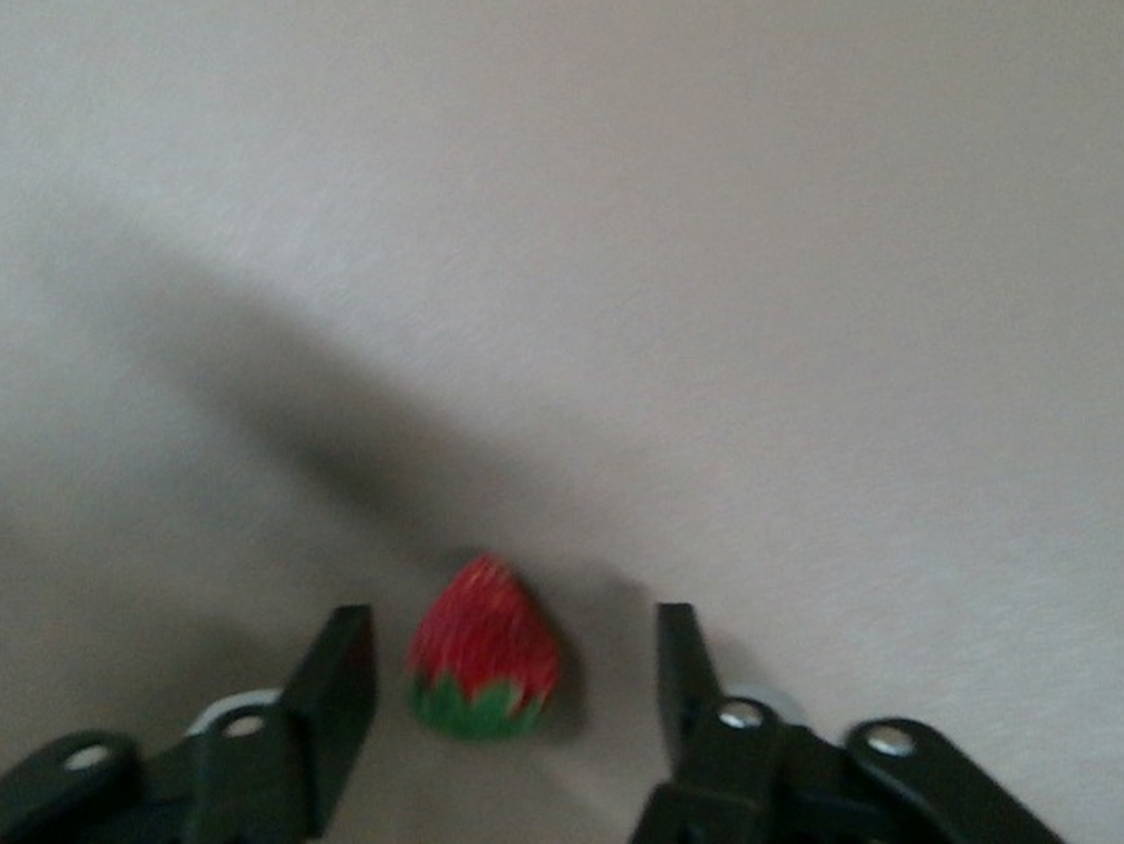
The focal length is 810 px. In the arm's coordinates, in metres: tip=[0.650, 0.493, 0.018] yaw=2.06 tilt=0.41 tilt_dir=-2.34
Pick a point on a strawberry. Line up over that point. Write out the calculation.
Strawberry: pixel (482, 662)
Spot straight below the gripper: (516, 640)
Gap right in the picture ≈ -0.007 m
Gap up in the picture ≈ -0.004 m
Picture right, in the arm's axes = (cos(yaw), sin(yaw)) = (cos(2.06), sin(2.06)) = (-0.470, 0.883)
Picture up, in the arm's axes = (-sin(yaw), cos(yaw)) = (-0.883, -0.470)
Move = gap right × picture right + gap up × picture up = -0.007 × (-0.470, 0.883) + (-0.004) × (-0.883, -0.470) = (0.007, -0.004) m
New position = tip + move = (0.650, 0.493) + (0.007, -0.004) = (0.657, 0.489) m
Distance to move = √(0.007² + (-0.004)²) = 0.008 m
Lined up before moving (within 0.02 m)? 0.008 < 0.02, so yes
